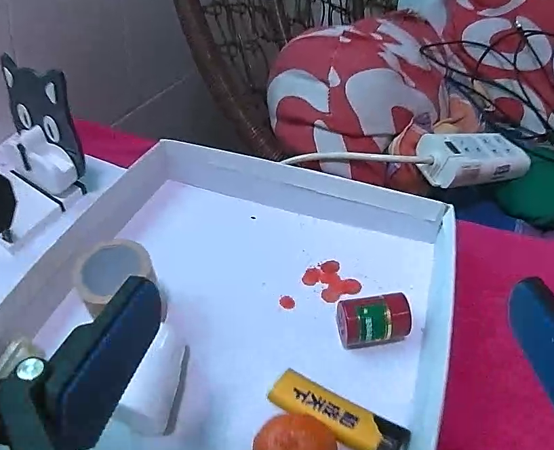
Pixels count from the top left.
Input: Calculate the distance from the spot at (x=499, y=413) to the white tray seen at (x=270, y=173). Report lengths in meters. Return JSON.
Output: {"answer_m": 0.241}
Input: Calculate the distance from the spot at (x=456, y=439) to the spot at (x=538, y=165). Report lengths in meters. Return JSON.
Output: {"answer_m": 0.319}
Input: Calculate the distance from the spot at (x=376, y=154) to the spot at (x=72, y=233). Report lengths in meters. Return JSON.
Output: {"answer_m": 0.252}
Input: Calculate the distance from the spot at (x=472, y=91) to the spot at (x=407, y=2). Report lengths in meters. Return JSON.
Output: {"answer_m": 0.215}
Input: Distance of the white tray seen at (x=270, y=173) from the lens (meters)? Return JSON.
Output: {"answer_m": 0.330}
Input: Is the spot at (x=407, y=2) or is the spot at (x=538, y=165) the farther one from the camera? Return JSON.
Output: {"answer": "spot at (x=407, y=2)"}
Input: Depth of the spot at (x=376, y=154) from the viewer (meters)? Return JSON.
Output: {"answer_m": 0.348}
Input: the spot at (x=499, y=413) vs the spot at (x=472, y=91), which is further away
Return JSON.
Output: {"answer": "spot at (x=472, y=91)"}
